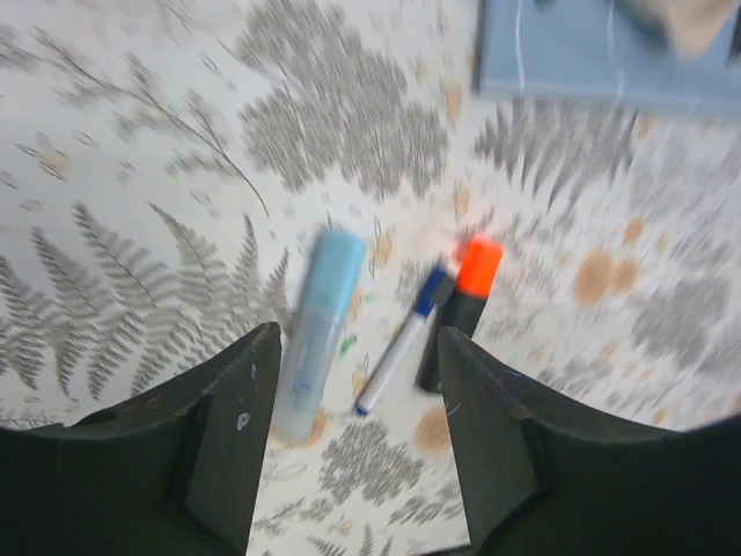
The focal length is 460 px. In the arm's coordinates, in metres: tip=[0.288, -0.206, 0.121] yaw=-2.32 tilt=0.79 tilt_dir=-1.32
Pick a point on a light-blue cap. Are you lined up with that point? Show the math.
Light-blue cap: at (340, 249)
Where the gripper would land, going straight down: (264, 276)
Gap right in the image ≈ 0.039 m
Gap up in the image ≈ 0.013 m
Image right, in the arm's axes = (cos(yaw), sin(yaw)) = (cos(-2.32), sin(-2.32)) = (-0.681, -0.732)
Image up, in the arm's axes = (-sin(yaw), cos(yaw)) = (0.732, -0.681)
Move = gap right × image right + gap up × image up = 0.039 × (-0.681, -0.732) + 0.013 × (0.732, -0.681) = (-0.017, -0.037) m
Goal = tip + move = (0.288, -0.206) + (-0.017, -0.037) = (0.271, -0.243) m
Distance to move = √((-0.017)² + (-0.037)²) = 0.041 m
Lined up (within 0.02 m)? 0.041 ≥ 0.02, so no
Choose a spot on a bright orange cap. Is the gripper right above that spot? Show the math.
Bright orange cap: at (482, 257)
Where the gripper would land, going straight down: (264, 276)
Gap right in the image ≈ 0.132 m
Gap up in the image ≈ 0.002 m
Image right, in the arm's axes = (cos(yaw), sin(yaw)) = (cos(-2.32), sin(-2.32)) = (-0.681, -0.732)
Image up, in the arm's axes = (-sin(yaw), cos(yaw)) = (0.732, -0.681)
Move = gap right × image right + gap up × image up = 0.132 × (-0.681, -0.732) + 0.002 × (0.732, -0.681) = (-0.088, -0.098) m
Goal = tip + move = (0.288, -0.206) + (-0.088, -0.098) = (0.200, -0.304) m
Distance to move = √((-0.088)² + (-0.098)²) = 0.132 m
Lined up (within 0.02 m)? 0.132 ≥ 0.02, so no
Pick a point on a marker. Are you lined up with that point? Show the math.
Marker: at (438, 286)
Where the gripper would land, going straight down: (264, 276)
Gap right in the image ≈ 0.102 m
Gap up in the image ≈ -0.013 m
Image right, in the arm's axes = (cos(yaw), sin(yaw)) = (cos(-2.32), sin(-2.32)) = (-0.681, -0.732)
Image up, in the arm's axes = (-sin(yaw), cos(yaw)) = (0.732, -0.681)
Move = gap right × image right + gap up × image up = 0.102 × (-0.681, -0.732) + (-0.013) × (0.732, -0.681) = (-0.079, -0.066) m
Goal = tip + move = (0.288, -0.206) + (-0.079, -0.066) = (0.209, -0.272) m
Distance to move = √((-0.079)² + (-0.066)²) = 0.103 m
Lined up (within 0.02 m)? 0.103 ≥ 0.02, so no
